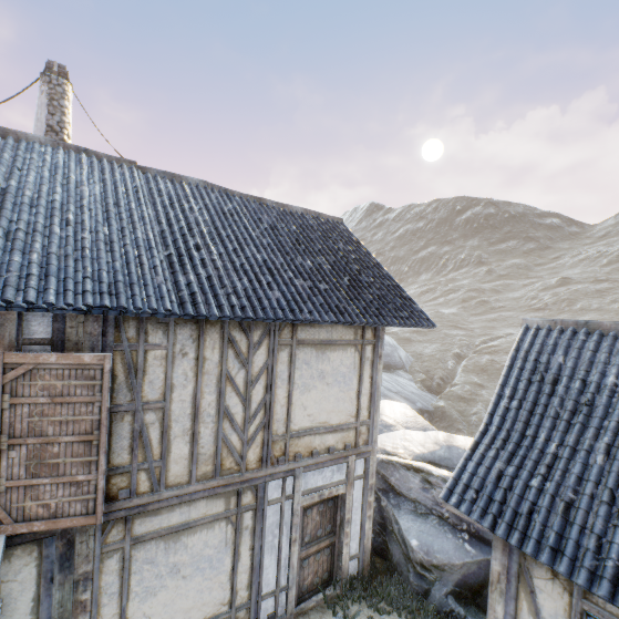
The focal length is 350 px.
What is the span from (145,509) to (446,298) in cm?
6865

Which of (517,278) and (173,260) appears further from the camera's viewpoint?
(517,278)

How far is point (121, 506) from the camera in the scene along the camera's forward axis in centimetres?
490

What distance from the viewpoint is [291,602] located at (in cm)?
670

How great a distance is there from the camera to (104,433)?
4416 millimetres

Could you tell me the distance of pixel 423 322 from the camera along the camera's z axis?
313 inches

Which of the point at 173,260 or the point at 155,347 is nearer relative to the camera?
the point at 155,347

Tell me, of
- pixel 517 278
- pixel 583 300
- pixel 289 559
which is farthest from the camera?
pixel 517 278

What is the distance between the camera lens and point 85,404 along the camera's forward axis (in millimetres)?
4334

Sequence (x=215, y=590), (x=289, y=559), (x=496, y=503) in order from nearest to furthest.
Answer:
(x=496, y=503)
(x=215, y=590)
(x=289, y=559)

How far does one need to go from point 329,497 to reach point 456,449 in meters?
4.18

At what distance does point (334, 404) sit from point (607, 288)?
65.6 metres

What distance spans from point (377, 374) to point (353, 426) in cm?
125

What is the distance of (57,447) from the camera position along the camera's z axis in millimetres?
4221

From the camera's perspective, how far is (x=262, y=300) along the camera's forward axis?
19.1 ft

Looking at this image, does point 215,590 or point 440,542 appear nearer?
point 215,590

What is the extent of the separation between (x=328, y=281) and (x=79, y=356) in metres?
4.68

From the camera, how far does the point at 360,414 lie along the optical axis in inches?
305

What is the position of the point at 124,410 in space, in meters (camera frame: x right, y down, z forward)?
(-2.65, 1.45, 4.92)

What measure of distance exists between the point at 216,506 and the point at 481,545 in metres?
5.53

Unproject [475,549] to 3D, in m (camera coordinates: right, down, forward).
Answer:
(3.38, 4.92, 7.29)

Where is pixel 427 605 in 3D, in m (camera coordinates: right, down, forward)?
(2.38, 5.99, 7.15)

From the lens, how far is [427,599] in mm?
7369
